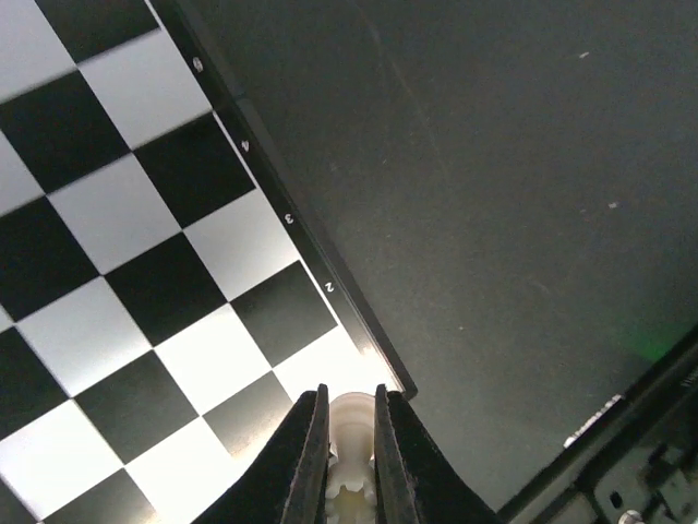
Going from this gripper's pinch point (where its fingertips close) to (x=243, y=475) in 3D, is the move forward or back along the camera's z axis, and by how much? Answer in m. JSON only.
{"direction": "back", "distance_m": 0.038}

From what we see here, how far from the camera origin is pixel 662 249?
238mm

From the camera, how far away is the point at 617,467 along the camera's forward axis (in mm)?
227

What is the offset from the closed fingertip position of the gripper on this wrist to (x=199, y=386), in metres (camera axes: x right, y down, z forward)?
(-0.058, 0.013, 0.065)

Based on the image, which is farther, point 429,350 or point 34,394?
point 429,350

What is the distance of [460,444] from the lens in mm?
211

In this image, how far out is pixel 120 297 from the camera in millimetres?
152

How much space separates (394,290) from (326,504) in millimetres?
123

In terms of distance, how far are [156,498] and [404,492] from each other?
0.470ft

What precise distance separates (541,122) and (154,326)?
0.200 m

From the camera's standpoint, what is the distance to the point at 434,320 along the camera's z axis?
0.203 meters

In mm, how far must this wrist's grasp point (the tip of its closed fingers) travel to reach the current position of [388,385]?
90

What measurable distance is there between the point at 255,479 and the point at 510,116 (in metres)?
0.203

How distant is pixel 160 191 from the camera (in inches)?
6.03

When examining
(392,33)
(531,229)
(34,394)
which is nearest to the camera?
(34,394)

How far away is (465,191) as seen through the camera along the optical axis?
20.3cm

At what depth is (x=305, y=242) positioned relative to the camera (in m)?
0.169

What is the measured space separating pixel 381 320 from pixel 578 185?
0.126 metres

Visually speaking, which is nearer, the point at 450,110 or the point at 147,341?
the point at 147,341

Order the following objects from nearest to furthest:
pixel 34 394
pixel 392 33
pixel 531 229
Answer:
pixel 34 394
pixel 392 33
pixel 531 229

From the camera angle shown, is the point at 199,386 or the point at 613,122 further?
the point at 613,122

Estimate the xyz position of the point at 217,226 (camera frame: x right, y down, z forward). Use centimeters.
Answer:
(-5.0, -1.4, 15.9)

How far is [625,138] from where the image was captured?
0.227m

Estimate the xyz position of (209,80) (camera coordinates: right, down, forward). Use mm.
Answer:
(-52, -68, 156)

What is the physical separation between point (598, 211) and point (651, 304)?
0.065 meters

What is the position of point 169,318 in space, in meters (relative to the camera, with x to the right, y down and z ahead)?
(-0.066, 0.020, 0.156)

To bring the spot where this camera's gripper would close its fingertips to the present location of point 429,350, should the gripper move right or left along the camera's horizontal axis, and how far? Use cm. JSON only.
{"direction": "right", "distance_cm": 3.7}
